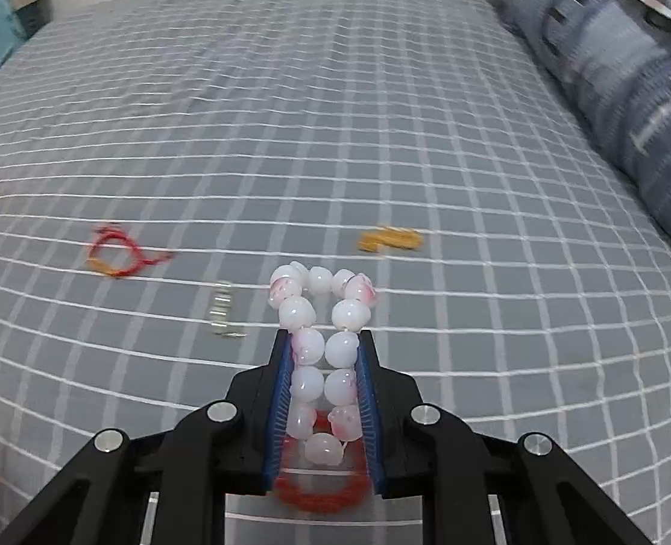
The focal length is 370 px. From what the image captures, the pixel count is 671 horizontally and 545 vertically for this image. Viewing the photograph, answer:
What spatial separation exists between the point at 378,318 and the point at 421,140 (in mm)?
276

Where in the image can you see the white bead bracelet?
(322, 342)

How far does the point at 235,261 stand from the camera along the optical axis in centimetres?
32.3

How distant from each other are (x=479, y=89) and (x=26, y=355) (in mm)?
738

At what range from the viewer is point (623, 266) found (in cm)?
32.6

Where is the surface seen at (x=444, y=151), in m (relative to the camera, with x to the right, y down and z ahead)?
(0.141, -0.154, 0.446)

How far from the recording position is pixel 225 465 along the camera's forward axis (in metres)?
0.064

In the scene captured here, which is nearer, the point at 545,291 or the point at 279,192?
the point at 545,291

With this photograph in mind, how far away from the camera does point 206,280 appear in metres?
0.309

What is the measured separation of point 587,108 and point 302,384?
2.171 ft

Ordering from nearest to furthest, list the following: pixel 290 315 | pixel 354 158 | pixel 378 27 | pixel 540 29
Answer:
1. pixel 290 315
2. pixel 354 158
3. pixel 540 29
4. pixel 378 27

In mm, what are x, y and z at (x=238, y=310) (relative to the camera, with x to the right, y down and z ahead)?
(-78, 31, 292)

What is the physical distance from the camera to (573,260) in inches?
13.10

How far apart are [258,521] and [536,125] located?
0.633 metres

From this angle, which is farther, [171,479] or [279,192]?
[279,192]

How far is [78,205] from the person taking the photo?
358mm

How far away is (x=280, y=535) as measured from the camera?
0.646 feet

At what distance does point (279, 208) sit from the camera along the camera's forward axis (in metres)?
0.367
